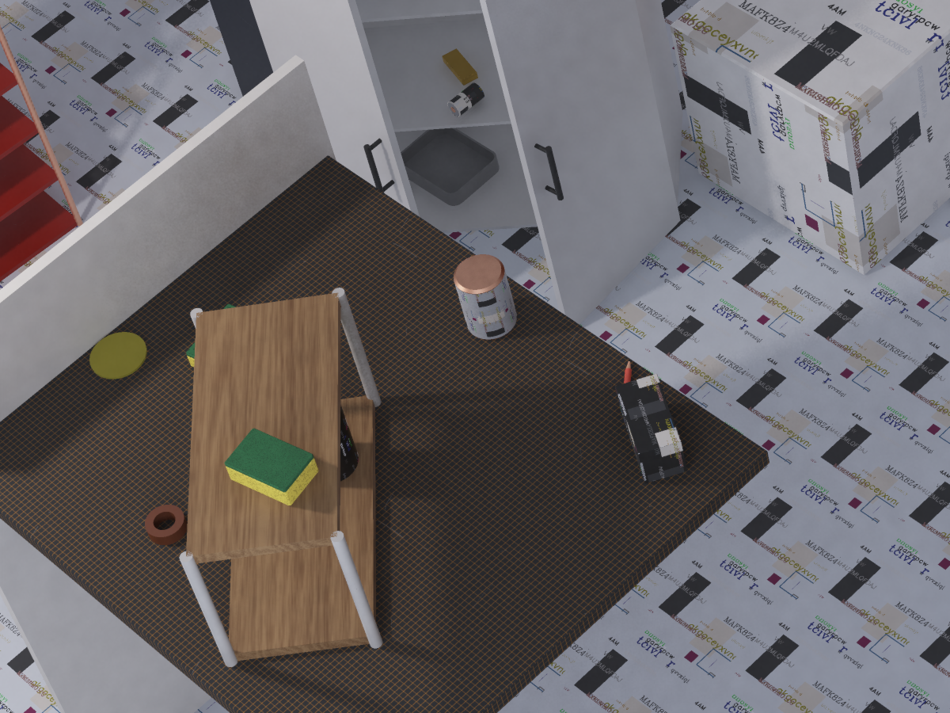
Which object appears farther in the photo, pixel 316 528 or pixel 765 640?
pixel 765 640

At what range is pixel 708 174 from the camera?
5906 mm

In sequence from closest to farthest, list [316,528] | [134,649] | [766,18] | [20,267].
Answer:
[316,528] < [134,649] < [766,18] < [20,267]

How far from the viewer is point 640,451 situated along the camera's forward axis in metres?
4.336

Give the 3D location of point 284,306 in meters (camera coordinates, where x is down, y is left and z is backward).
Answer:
(-0.068, 0.261, -4.389)

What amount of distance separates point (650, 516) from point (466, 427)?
32.0 centimetres

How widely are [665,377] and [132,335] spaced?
1.240 m

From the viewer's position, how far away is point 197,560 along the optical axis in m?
4.149

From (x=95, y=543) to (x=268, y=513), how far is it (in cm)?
43.4

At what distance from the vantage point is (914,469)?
541.3cm

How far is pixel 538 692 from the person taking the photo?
17.274 ft

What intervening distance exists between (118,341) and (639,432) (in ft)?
2.783

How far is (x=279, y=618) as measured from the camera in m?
4.334

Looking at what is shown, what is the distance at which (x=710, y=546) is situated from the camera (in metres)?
5.390

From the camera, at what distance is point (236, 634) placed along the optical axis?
4.330 meters

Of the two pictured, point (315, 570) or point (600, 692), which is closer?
point (315, 570)

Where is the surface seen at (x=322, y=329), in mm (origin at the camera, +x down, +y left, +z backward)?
(-37, 207, -4350)

